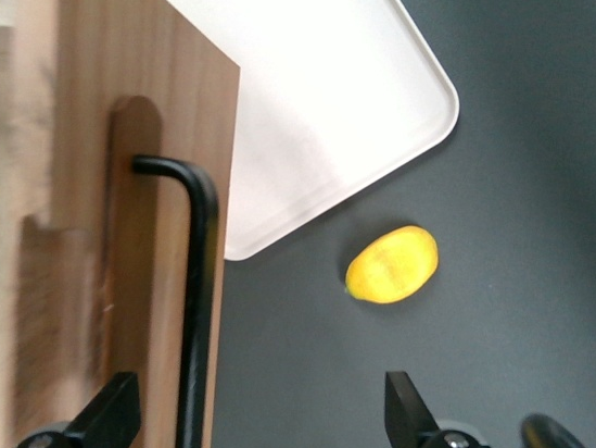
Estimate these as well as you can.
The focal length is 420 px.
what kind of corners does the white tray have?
its corners are rounded.
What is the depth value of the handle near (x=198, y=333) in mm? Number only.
138
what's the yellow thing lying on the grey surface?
it looks like a lemon.
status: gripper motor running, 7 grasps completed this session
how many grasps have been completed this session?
7 grasps have been completed this session.
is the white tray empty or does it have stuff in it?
the part of it in view looks empty.
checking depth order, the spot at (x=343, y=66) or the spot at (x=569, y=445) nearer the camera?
spot at (x=569, y=445)
